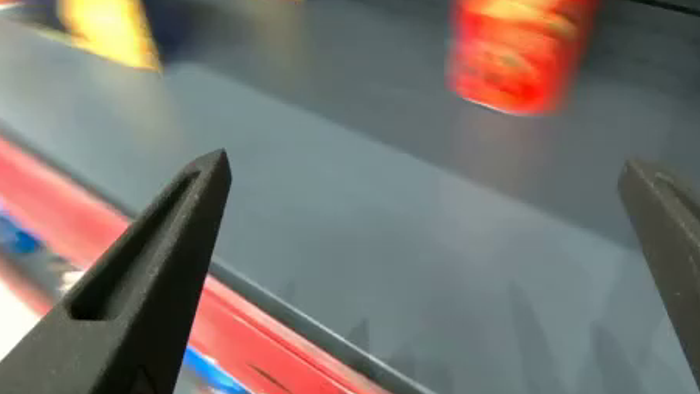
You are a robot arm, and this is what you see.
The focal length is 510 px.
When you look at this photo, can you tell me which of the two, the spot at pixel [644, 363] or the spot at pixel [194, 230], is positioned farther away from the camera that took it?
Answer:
The spot at pixel [644, 363], by depth.
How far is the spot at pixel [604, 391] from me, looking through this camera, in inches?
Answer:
The camera is 7.5 inches from the spot at pixel [604, 391].
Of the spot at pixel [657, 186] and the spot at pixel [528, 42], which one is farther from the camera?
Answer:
That would be the spot at pixel [528, 42].
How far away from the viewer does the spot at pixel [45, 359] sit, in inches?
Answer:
The spot at pixel [45, 359] sits about 2.9 inches away.
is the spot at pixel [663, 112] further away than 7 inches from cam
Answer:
yes
